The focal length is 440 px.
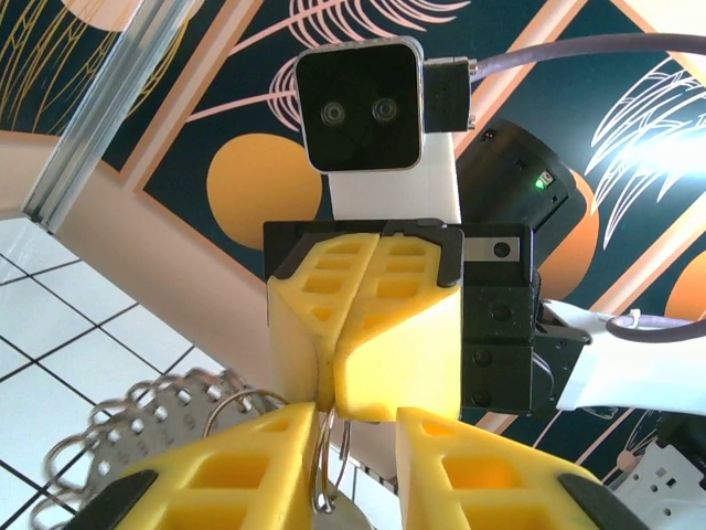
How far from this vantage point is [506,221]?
0.218 meters

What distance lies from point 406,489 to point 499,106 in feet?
2.087

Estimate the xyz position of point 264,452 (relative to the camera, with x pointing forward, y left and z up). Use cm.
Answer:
(7.1, 1.4, -3.0)

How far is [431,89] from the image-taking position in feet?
0.482

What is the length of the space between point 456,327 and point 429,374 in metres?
0.013

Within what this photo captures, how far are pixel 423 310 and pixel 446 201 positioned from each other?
7.8 centimetres

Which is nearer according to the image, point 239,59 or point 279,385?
point 279,385

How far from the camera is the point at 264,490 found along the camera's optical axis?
6.0cm

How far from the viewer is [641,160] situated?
0.618 meters

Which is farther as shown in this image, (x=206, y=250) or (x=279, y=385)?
(x=206, y=250)

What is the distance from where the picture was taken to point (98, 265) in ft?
2.274

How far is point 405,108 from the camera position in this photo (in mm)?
149

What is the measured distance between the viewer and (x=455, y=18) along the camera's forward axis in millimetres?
591

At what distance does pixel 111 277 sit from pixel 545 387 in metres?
0.661

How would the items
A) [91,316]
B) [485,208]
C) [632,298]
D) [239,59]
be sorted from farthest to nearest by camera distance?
[632,298], [239,59], [91,316], [485,208]

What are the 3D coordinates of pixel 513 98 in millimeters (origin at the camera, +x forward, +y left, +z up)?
(611, -229, 237)

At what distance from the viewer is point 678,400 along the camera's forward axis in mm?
291

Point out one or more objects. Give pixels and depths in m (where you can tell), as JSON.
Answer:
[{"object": "metal post", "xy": [121, 99], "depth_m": 0.630}, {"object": "keyring", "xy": [322, 464]}]
